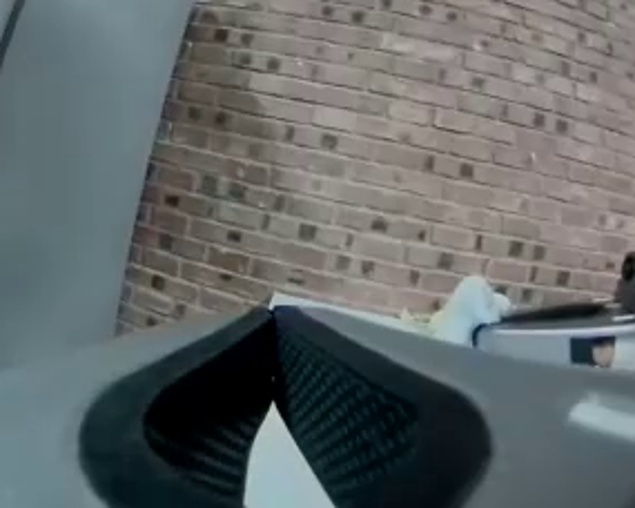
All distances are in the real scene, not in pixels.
The Euclidean distance from point <168, 304> to point <339, 386> measures 91.6 cm.
The distance from point <12, 308> to point <484, 275> is 103.0 cm.
The camera sees point <132, 306> at a depth of 90.4 cm.
The real-world distance between point <132, 306> and point <575, 30> is approximately 155.7 cm.
